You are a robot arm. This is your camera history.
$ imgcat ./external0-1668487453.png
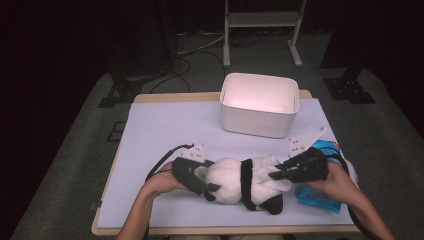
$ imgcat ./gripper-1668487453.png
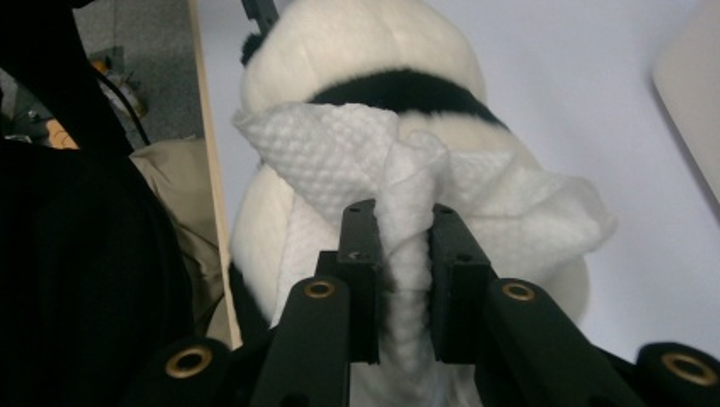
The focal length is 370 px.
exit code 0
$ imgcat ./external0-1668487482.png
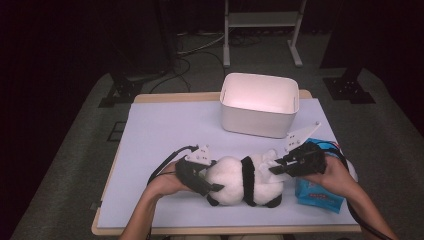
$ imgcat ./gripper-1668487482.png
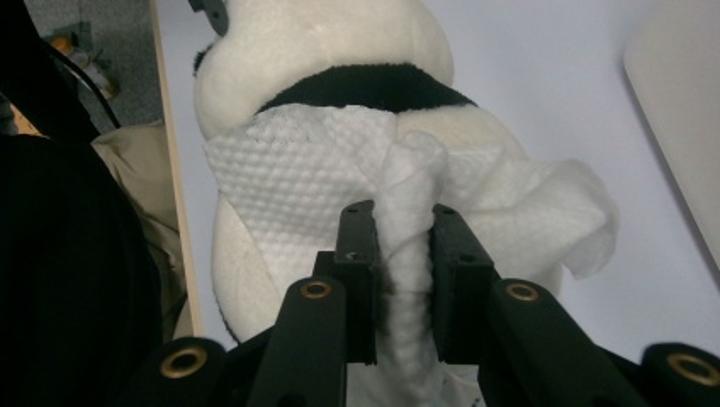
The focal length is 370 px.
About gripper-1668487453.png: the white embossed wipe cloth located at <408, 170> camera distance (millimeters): 102
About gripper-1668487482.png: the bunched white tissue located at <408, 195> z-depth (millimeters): 94
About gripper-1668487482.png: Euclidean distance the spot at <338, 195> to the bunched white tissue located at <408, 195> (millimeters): 33
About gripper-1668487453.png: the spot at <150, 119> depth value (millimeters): 1178
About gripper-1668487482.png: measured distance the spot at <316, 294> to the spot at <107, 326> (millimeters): 304
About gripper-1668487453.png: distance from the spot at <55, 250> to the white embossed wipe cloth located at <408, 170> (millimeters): 310
